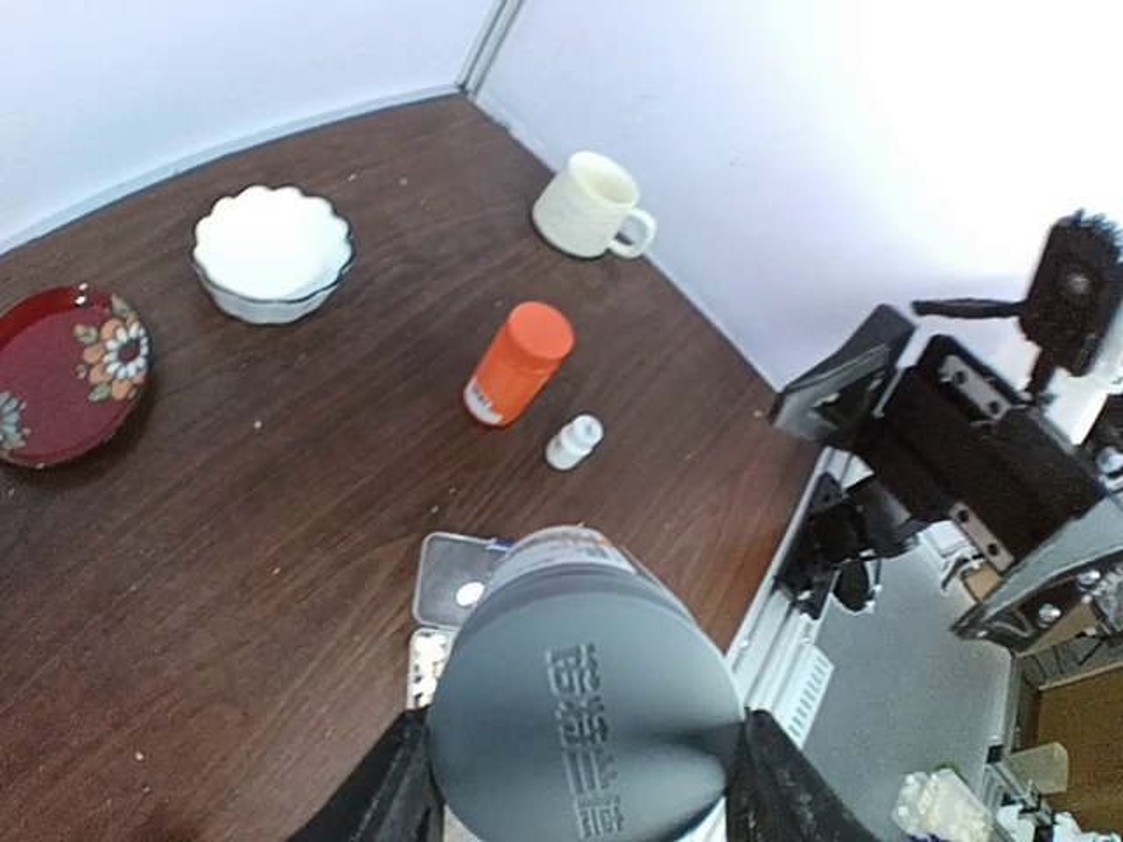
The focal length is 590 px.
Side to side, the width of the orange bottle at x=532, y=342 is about 2 inches.
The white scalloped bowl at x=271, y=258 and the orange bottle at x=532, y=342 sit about 10 inches from each other.
